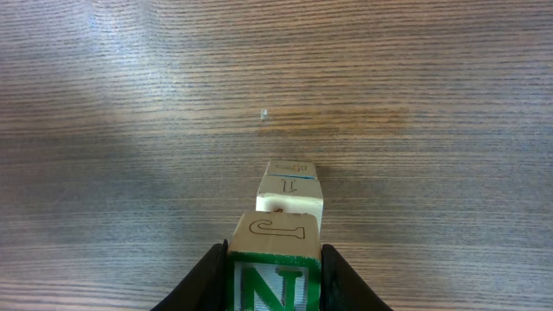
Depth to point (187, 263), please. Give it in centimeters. The camera is 21.0 cm from point (187, 263).
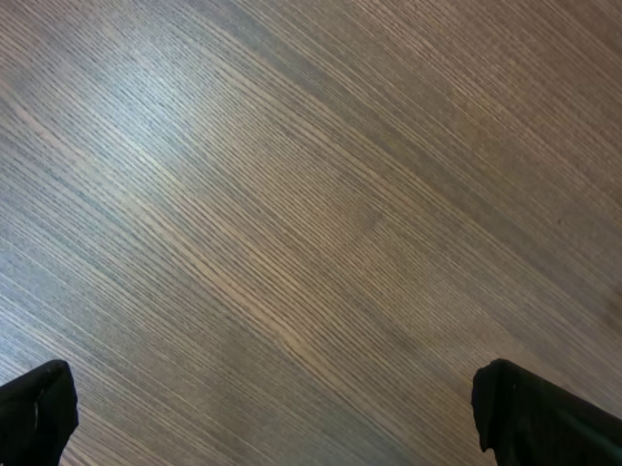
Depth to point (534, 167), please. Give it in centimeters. The camera is 27.2 cm from point (534, 167).
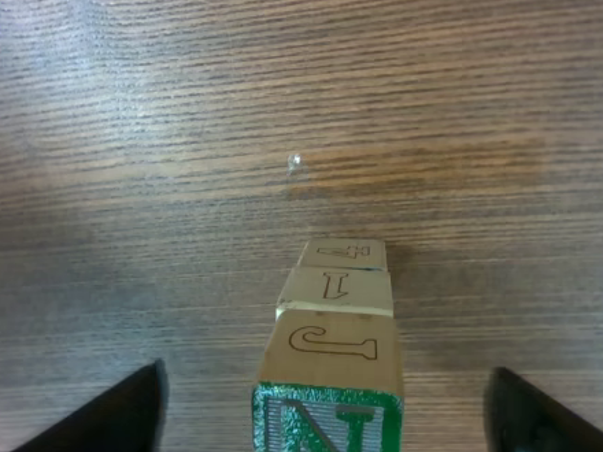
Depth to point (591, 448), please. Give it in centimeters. The camera is 5.9 cm from point (591, 448).
